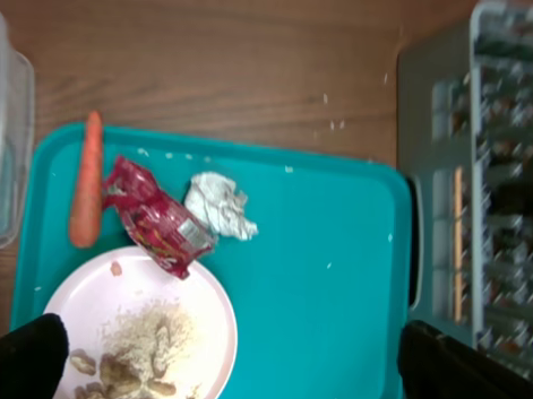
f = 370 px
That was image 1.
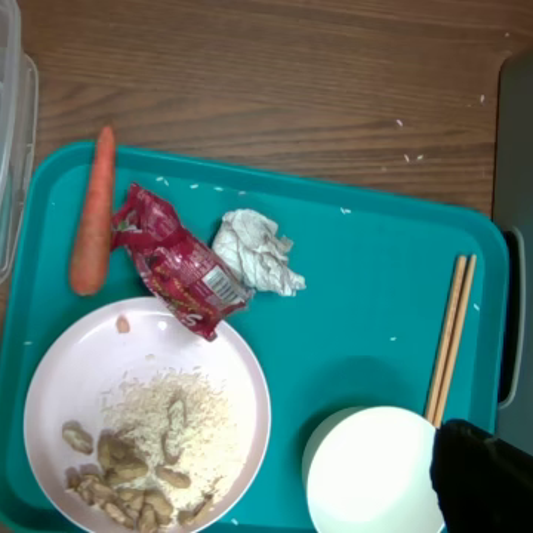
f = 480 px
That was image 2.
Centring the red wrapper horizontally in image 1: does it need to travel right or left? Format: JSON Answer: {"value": "right"}
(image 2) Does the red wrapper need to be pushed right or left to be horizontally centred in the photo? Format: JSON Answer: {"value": "right"}
